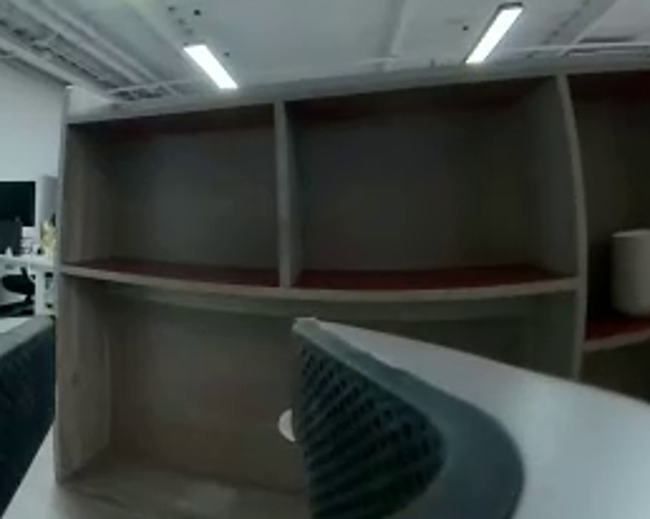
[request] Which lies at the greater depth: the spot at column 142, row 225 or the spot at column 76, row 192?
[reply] spot at column 142, row 225
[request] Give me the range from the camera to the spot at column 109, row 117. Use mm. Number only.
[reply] 420
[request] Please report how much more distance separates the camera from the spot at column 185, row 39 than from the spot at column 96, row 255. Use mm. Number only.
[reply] 2477
